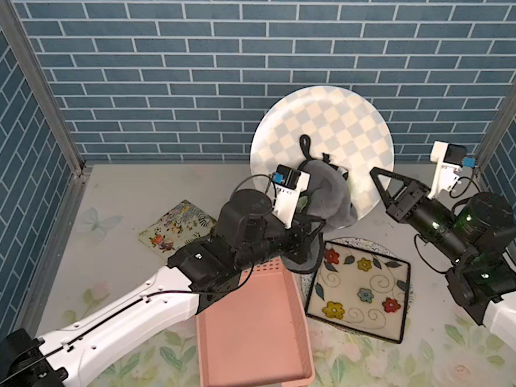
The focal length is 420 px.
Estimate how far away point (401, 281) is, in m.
0.969
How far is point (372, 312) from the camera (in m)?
0.925
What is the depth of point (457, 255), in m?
0.622
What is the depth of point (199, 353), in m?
0.797
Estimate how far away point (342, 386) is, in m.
0.837
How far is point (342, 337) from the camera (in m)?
0.904
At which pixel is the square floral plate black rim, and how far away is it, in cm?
(366, 292), 95.6 cm
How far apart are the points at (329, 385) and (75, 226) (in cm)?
72.8
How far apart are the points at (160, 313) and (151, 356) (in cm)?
43.5
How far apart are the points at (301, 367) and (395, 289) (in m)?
0.282
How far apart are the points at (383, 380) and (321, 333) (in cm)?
15.2
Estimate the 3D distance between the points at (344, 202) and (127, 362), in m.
0.558
